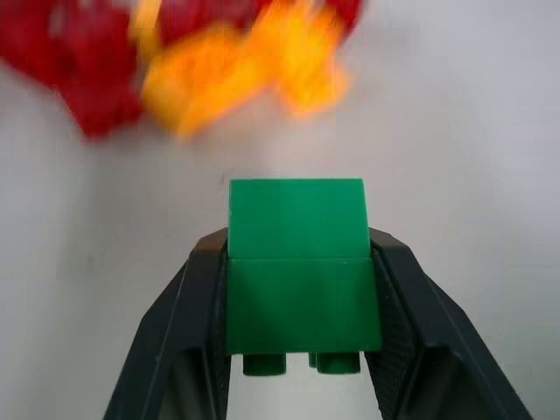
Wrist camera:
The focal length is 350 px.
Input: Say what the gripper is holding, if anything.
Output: The gripper is holding a green block.
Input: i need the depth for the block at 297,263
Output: 7.6 cm.
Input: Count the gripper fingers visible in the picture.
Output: There are two gripper fingers visible.
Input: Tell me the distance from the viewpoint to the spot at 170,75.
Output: 16.4 cm.
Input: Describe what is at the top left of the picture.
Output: There are blurry red and yellow-orange objects on a pale surface.
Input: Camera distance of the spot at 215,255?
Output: 7.6 cm.
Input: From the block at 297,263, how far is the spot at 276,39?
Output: 14.0 cm.
